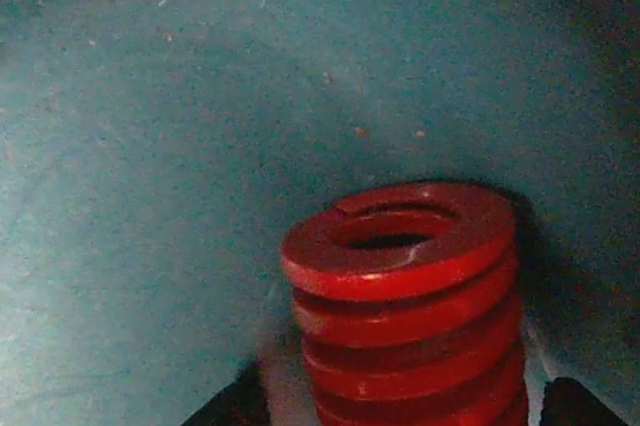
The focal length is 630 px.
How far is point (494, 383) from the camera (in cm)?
7.9
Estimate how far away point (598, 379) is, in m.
0.09
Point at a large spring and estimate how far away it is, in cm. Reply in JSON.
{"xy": [402, 272], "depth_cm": 7.2}
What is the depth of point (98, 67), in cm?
7.5
